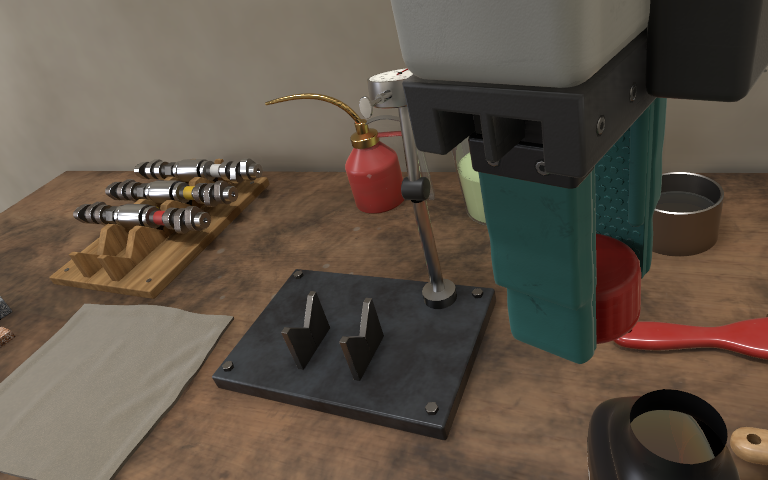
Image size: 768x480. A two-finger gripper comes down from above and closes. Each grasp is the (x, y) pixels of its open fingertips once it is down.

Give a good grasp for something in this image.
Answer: [[298, 313], [336, 329]]

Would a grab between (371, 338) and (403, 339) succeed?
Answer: No

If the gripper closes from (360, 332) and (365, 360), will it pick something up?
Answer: No

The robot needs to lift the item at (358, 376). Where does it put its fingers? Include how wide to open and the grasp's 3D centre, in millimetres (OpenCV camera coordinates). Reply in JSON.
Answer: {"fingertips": [[357, 327], [387, 329]], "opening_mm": 32, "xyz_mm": [-12, 88, 545]}

